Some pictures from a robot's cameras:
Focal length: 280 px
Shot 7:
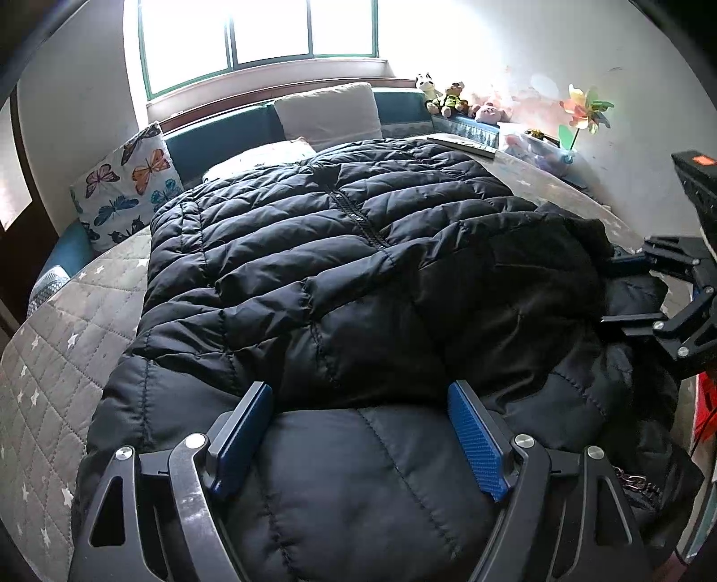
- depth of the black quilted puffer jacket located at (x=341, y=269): 6 inches
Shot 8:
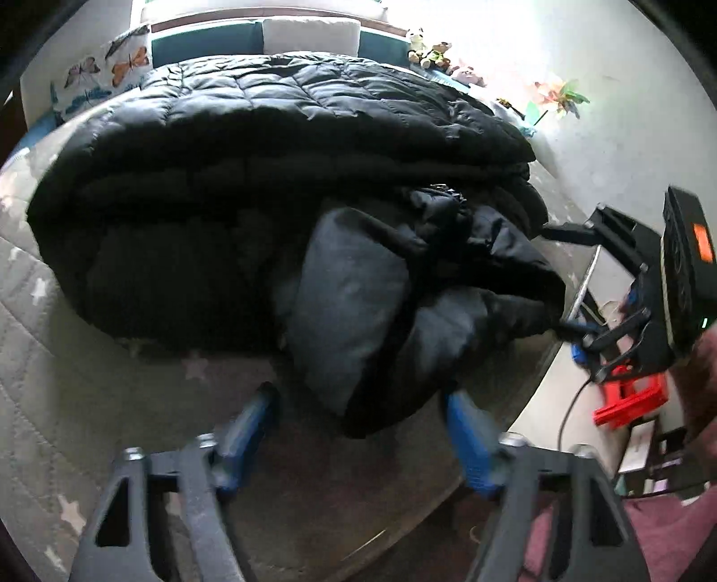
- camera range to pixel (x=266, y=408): 3 inches
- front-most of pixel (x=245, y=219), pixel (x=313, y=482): pixel (x=313, y=482)
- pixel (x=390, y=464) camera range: 4 inches
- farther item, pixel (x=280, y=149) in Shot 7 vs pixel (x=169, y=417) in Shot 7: pixel (x=280, y=149) in Shot 7
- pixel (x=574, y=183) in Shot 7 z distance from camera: 43 inches
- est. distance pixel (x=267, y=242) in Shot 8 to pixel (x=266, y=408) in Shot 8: 3 inches
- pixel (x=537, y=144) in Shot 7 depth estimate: 42 inches
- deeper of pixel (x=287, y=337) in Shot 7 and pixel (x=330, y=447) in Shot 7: pixel (x=287, y=337) in Shot 7
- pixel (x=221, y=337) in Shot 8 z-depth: 4 inches
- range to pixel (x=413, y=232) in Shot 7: 7 inches
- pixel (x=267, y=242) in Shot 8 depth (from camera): 5 inches
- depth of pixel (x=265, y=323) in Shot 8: 4 inches
